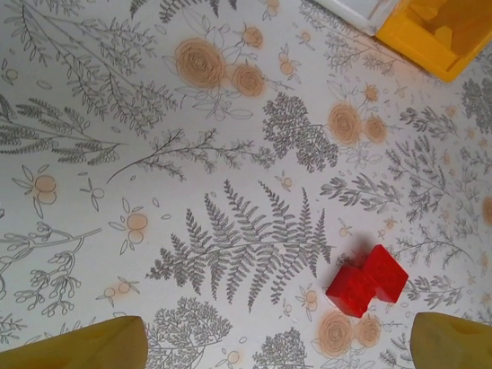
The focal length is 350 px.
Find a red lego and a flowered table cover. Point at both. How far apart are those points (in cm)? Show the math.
Red lego: pixel (382, 279), depth ≈ 31.1 cm
Flowered table cover: pixel (198, 147), depth ≈ 26.1 cm
Gap across the image ≈ 18.8 cm
Depth gap = 31.1 - 26.1 = 5.0 cm
Total distance = √(gap across the image² + depth gap²) = √(18.8² + 5.0²) = 19.5 cm
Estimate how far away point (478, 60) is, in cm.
48.0
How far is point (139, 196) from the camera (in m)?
0.236
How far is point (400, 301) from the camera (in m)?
0.355
